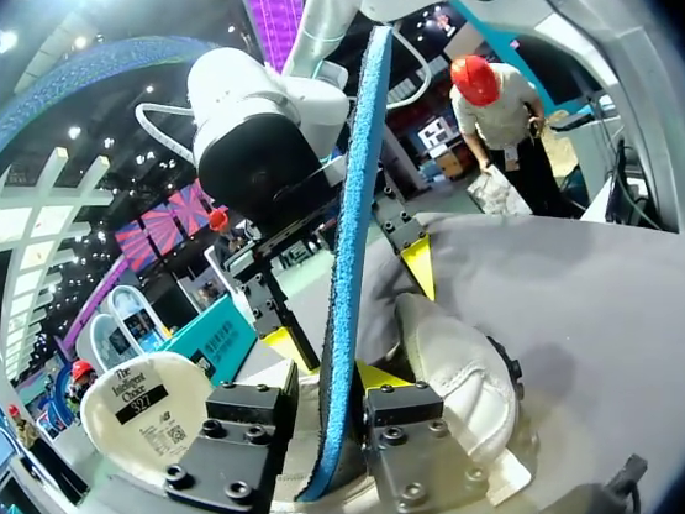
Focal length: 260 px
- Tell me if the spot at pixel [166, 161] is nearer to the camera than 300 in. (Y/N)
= Y
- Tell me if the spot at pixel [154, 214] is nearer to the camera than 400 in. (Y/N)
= Y
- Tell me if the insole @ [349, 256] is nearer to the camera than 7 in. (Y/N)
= Y
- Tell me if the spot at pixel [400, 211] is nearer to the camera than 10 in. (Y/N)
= Y
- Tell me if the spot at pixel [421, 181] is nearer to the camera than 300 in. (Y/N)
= Y
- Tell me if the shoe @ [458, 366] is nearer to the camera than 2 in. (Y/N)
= N
